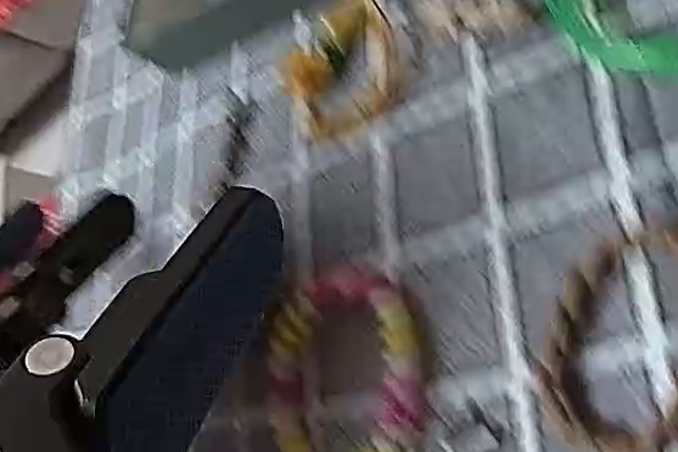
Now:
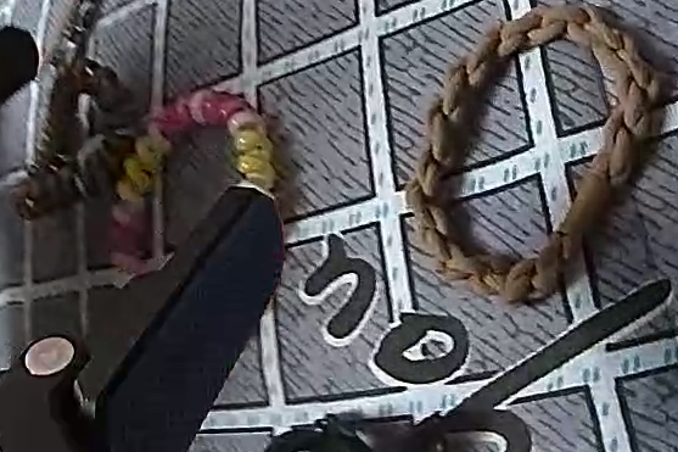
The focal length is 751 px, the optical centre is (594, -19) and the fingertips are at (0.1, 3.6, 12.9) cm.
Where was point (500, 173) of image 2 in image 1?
[613, 361]
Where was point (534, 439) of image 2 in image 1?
out of view
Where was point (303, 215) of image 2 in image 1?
[442, 379]
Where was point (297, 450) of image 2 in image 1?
out of view
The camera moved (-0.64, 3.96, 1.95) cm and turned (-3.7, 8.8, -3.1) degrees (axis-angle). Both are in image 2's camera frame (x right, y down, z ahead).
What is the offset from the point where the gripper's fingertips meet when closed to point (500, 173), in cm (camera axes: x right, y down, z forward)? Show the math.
In image 1: (613, 361)
Lens distortion: too large to triangulate
Depth ≈ 14.9 cm
Right of the camera = (x - centre x) × depth / focal length = (500 - 594) × 14.9 / 751 = -1.9 cm
Down from the camera = (y - centre y) × depth / focal length = (173 - (-19)) × 14.9 / 751 = 3.8 cm
Offset = (right, down, depth) - fingertips = (-1.9, 3.8, 14.9) - (0.1, 3.6, 12.9) = (-2.0, 0.2, 2.0) cm
Between the fingers? no
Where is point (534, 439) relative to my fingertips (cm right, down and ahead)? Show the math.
In image 1: out of view, so can't triangulate
Depth ≈ 12.3 cm
Right of the camera ≈ -1.1 cm
Down from the camera ≈ 8.7 cm
Offset = (right, down, depth) - fingertips = (-1.1, 8.7, 12.3) - (0.1, 3.6, 12.9) = (-1.2, 5.1, -0.6) cm
Between the fingers? no
